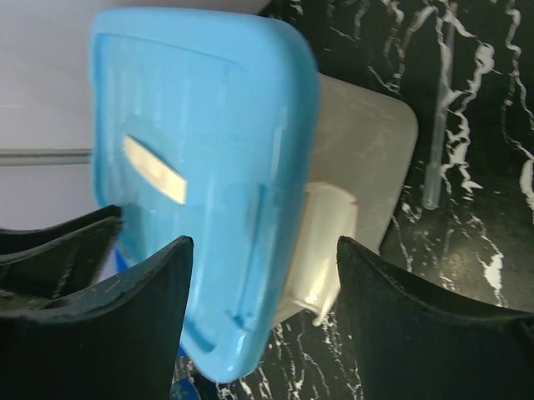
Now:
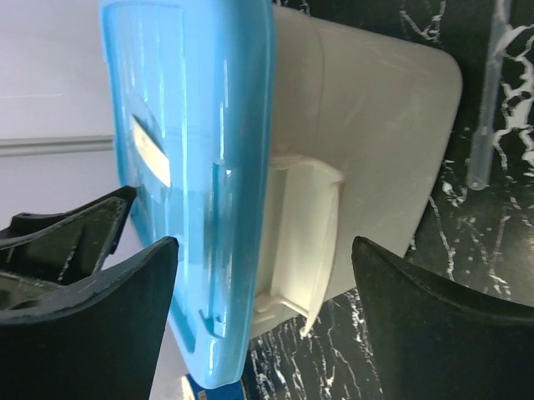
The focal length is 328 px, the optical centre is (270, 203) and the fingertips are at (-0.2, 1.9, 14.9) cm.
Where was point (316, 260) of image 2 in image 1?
[326, 264]
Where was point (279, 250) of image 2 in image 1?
[295, 256]
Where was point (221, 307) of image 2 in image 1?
[252, 304]
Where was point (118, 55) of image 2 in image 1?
[109, 77]
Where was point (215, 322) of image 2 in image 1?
[245, 317]
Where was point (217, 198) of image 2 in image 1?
[262, 213]
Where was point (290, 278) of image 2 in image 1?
[302, 281]
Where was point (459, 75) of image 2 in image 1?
[415, 121]
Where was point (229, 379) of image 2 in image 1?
[248, 371]
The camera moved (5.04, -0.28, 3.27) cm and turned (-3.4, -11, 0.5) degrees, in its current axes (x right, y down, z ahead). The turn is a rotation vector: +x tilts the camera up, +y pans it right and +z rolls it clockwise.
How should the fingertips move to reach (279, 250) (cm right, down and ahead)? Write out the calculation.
Match in image 1: (295, 256)
Lens distortion: small
Without the rotation = (295, 256) rotated by (3.4, 11, -0.5) degrees = (360, 237)
Disparity in x = 360 - 279 = 81 px
Pixels from centre = 360 - 270 = 90 px
Depth = (focal length × move right - pixels from centre × move ahead) / disparity = (328 × 5.04 - 90 × 3.27) / 81 = (1653.12 - 294.3) / 81 = 1358.82 / 81 = 16.8 cm
Right of the camera = (x - centre x) × depth / focal length = (279 - 270) × 16.8 / 328 = 0.5 cm
Down from the camera = (y - centre y) × depth / focal length = (250 - 203) × 16.8 / 328 = 2.4 cm
From the fingertips = (right, down, depth) - fingertips = (0.5, 2.4, 16.8) - (-0.2, 1.9, 14.9) = (0.7, 0.5, 1.9) cm
Would closing now pinch that exact spot? maybe
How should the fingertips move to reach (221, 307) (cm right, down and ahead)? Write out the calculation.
Match in image 1: (252, 304)
Lens distortion: small
Without the rotation = (252, 304) rotated by (3.4, 11, -0.5) degrees = (316, 284)
Disparity in x = 316 - 221 = 95 px
Pixels from centre = 316 - 270 = 46 px
Depth = (focal length × move right - pixels from centre × move ahead) / disparity = (328 × 5.04 - 46 × 3.27) / 95 = (1653.12 - 150.42) / 95 = 1502.7 / 95 = 15.8 cm
Right of the camera = (x - centre x) × depth / focal length = (221 - 270) × 15.8 / 328 = -2.4 cm
Down from the camera = (y - centre y) × depth / focal length = (307 - 203) × 15.8 / 328 = 5.0 cm
From the fingertips = (right, down, depth) - fingertips = (-2.4, 5.0, 15.8) - (-0.2, 1.9, 14.9) = (-2.2, 3.1, 0.9) cm
Would closing now pinch that exact spot? no
